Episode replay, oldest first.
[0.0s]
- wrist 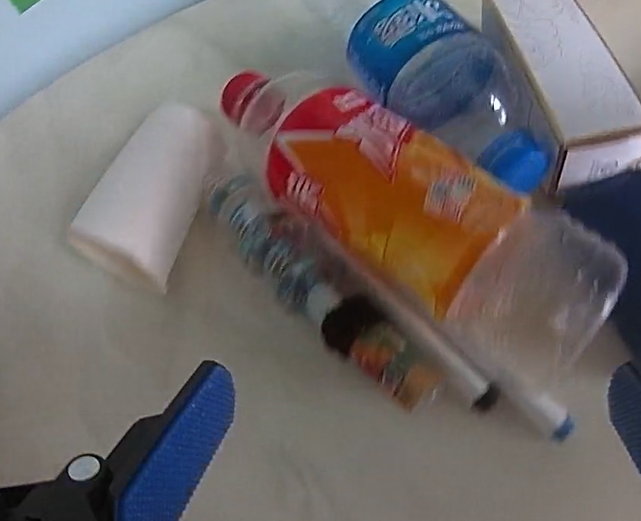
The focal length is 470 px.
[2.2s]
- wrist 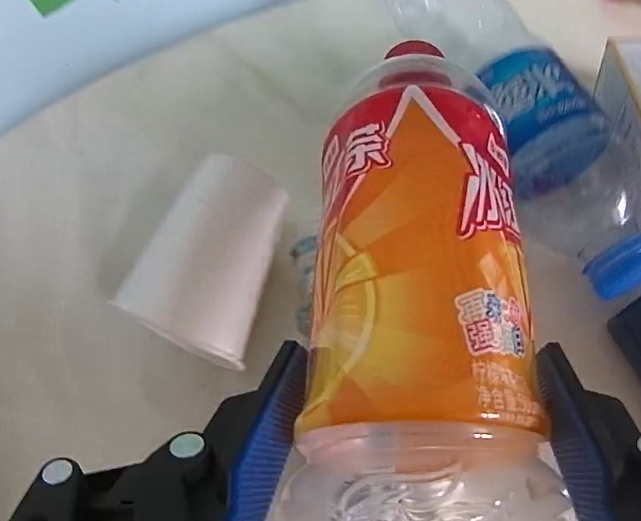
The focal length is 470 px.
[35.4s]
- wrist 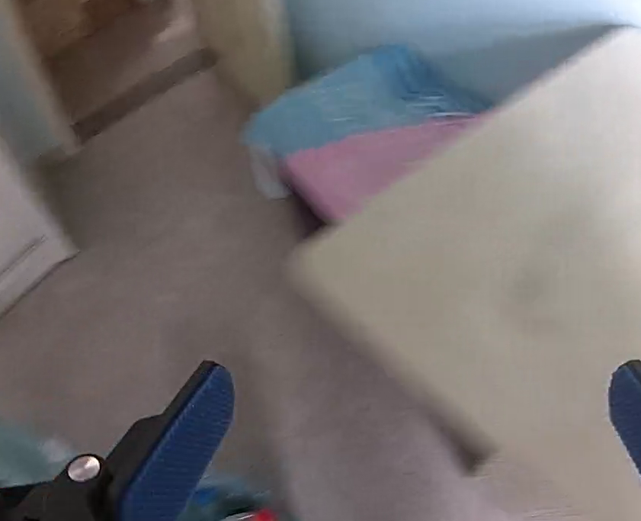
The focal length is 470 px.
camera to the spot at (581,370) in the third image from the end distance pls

I'd say 165mm.

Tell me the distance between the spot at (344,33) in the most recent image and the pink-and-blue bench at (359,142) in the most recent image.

approx 417mm

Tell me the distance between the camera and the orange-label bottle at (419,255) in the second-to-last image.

It's 105mm away.

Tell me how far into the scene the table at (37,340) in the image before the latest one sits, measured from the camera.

About 261mm from the camera.

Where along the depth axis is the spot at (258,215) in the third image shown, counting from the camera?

Its depth is about 1351mm.

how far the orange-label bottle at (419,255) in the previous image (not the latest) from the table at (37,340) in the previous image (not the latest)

It's about 267mm.

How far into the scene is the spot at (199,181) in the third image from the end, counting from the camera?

Roughly 237mm from the viewpoint.

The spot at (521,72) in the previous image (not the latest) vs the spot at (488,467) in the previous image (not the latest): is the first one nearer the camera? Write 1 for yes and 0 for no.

0

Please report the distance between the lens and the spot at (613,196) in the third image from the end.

Maybe 174mm.

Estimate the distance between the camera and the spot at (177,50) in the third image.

2034mm or so.

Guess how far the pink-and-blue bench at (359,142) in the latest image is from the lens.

The camera is 882mm from the pink-and-blue bench at (359,142) in the latest image.

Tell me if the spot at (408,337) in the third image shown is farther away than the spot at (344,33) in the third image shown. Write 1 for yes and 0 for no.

0

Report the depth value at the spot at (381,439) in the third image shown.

It's about 946mm away.

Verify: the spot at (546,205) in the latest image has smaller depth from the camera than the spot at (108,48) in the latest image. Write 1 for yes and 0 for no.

1

